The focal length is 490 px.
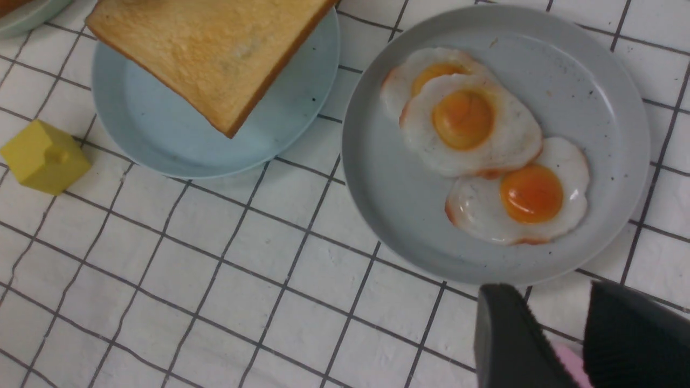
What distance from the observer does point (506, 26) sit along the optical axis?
335mm

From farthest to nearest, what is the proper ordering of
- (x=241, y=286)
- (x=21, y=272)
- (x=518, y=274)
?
(x=21, y=272), (x=241, y=286), (x=518, y=274)

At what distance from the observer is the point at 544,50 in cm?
33.1

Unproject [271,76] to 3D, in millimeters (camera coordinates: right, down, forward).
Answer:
(-54, -82, 316)

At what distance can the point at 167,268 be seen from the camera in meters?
0.341

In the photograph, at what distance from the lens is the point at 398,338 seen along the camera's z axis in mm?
305

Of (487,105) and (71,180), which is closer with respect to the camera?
(487,105)

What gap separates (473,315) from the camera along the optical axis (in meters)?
0.301

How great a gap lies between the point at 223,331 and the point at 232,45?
188 mm

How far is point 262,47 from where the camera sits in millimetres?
317

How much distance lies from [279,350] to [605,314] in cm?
23.8

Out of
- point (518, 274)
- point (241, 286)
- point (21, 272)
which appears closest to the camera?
point (518, 274)

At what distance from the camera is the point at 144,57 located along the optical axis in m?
0.321

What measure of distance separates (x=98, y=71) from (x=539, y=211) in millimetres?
331

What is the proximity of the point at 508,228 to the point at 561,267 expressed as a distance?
0.123 ft

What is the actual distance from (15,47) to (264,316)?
1.038 feet

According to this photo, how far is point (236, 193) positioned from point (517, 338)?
0.925ft

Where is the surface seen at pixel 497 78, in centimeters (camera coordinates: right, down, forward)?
(9.6, -8.4, 33.1)

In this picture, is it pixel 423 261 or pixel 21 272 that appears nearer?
pixel 423 261

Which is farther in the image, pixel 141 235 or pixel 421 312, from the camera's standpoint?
pixel 141 235

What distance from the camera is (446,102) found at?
0.314 m

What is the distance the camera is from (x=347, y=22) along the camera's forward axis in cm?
36.5

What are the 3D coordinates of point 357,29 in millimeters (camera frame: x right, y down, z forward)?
(1, -128, 362)
